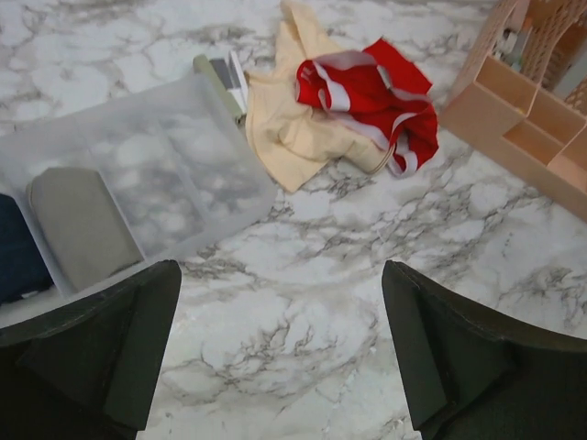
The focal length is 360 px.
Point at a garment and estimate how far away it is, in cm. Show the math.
Position in the image: (88, 237)
Edge pixels: (52, 168), (108, 276)
Size in pixels = √((108 - 52)² + (276 - 168)²) = 122 px
Real size ≈ 11.6 cm
Depth = focal length · real size / size in pixels = 360 · 11.6 / 122 = 34.2 cm
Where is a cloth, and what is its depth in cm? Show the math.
Position in the image: (371, 89)
Edge pixels: (322, 56), (437, 143)
Size in pixels = √((437 - 322)² + (143 - 56)²) = 144 px
Real size ≈ 18.8 cm
Depth = focal length · real size / size in pixels = 360 · 18.8 / 144 = 47.0 cm
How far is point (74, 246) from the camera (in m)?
0.328
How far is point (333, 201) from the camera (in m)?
0.453
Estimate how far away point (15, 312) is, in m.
0.332
